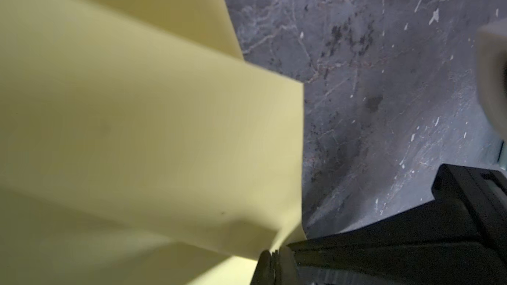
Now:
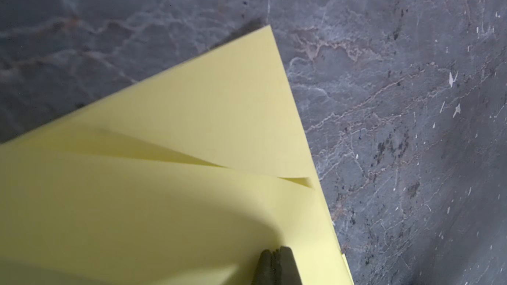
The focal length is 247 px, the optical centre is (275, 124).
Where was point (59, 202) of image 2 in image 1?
out of view
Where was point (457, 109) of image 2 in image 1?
[435, 15]
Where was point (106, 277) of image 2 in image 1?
out of view
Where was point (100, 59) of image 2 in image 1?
out of view
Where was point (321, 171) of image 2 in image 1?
[247, 41]
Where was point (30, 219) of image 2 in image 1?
out of view
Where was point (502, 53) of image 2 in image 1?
out of view
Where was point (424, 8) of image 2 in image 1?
out of view
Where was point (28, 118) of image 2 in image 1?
out of view
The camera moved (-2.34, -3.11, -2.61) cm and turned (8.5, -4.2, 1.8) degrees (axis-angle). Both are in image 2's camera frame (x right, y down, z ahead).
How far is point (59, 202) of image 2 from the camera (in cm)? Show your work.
In image 1: out of view, so can't triangulate
Estimated depth ≈ 5.7 cm
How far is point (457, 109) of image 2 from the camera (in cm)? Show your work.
In image 1: (435, 15)
Lens distortion: small, but non-square pixels can throw off triangulation
Estimated depth ≈ 16.8 cm
